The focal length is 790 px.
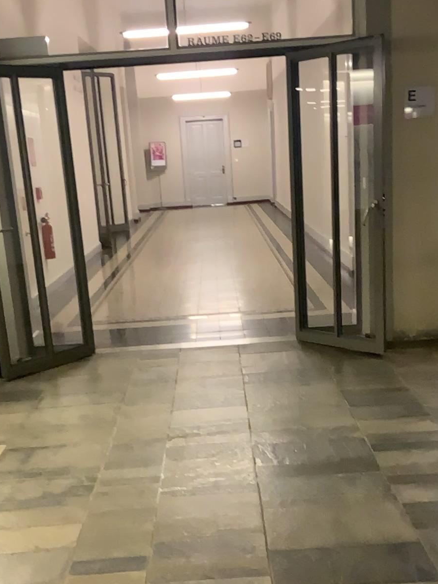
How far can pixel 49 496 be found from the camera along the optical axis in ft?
11.7

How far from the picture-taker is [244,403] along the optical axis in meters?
4.68

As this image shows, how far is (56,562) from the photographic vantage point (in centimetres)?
296

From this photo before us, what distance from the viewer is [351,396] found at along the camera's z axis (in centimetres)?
469

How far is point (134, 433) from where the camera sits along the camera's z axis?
4330 millimetres

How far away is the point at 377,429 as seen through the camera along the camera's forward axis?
4143mm

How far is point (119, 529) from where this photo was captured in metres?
3.20
